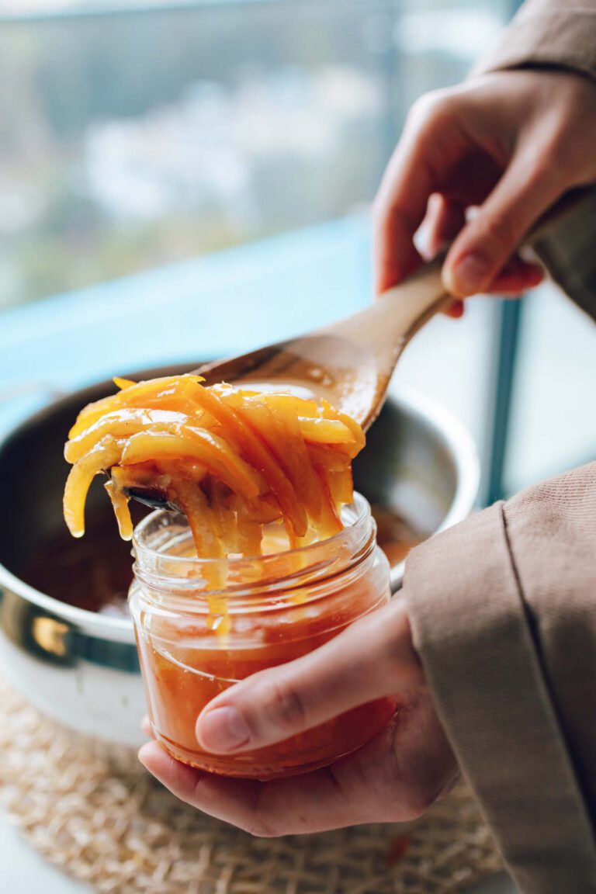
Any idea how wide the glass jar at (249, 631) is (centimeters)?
I'd put it at 7.6 centimeters.
